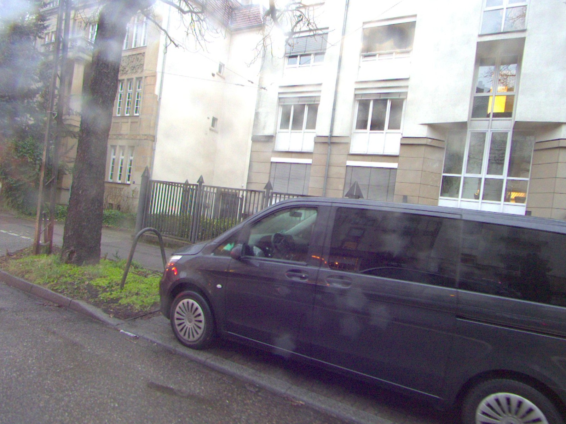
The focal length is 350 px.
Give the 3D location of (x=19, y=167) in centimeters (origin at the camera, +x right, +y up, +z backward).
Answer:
(-1094, 177, -1505)

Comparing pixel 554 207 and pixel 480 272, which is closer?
pixel 480 272

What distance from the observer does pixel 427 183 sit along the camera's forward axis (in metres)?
13.2

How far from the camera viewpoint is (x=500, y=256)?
101 inches

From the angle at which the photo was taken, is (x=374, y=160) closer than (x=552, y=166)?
No

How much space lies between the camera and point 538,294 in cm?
247

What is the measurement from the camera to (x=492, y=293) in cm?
255

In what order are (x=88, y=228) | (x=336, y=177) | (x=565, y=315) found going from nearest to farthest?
(x=565, y=315)
(x=88, y=228)
(x=336, y=177)

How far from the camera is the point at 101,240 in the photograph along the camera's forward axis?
6.79 m

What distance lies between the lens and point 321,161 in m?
15.3

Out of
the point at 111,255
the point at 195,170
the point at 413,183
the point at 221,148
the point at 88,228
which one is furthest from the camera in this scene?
the point at 221,148

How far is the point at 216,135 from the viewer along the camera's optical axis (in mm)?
25742

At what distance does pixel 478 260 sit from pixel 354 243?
1025 mm

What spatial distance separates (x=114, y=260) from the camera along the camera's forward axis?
24.7 feet

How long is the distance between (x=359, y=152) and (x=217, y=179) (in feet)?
44.9

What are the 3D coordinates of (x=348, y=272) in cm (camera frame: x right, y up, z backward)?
(60, -53, -316)

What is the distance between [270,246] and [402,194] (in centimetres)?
1047

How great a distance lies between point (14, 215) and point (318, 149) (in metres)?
13.5

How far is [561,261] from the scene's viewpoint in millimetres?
2381

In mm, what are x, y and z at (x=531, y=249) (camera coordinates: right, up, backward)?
(1867, -271, -2537)

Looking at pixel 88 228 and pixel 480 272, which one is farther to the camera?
pixel 88 228

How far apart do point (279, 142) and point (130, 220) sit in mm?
8287

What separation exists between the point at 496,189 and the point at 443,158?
3.73 meters
